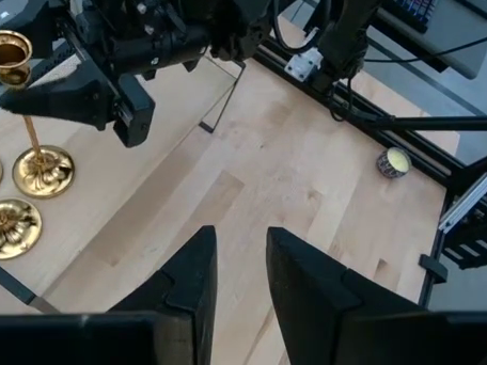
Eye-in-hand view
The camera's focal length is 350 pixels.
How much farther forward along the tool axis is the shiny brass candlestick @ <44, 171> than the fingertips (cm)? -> About 26.7 centimetres
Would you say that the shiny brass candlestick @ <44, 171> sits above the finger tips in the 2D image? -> Yes
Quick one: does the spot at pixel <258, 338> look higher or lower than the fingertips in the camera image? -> Lower
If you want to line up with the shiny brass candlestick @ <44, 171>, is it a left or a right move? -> Left
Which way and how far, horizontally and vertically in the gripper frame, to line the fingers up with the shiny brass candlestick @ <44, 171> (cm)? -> 19.3 centimetres to the left and 7.1 centimetres down
